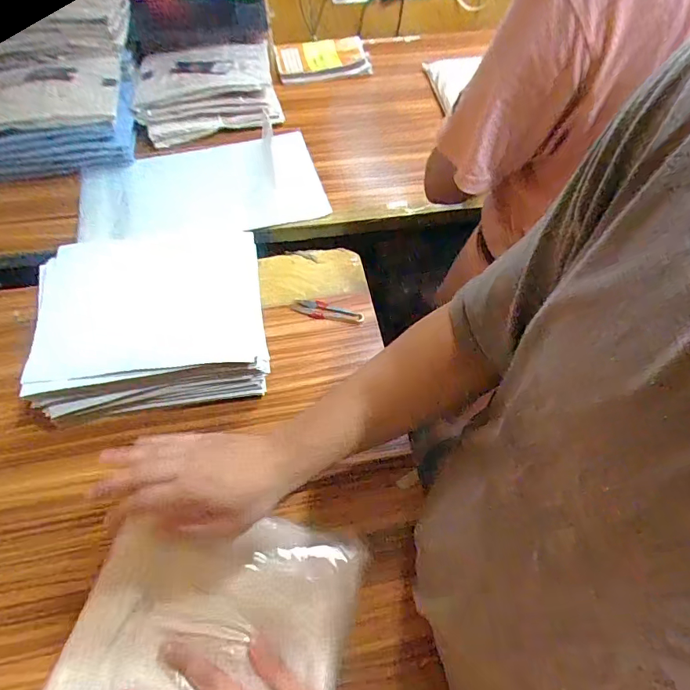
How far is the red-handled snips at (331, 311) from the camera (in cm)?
65.3
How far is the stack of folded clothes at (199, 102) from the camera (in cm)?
85.3
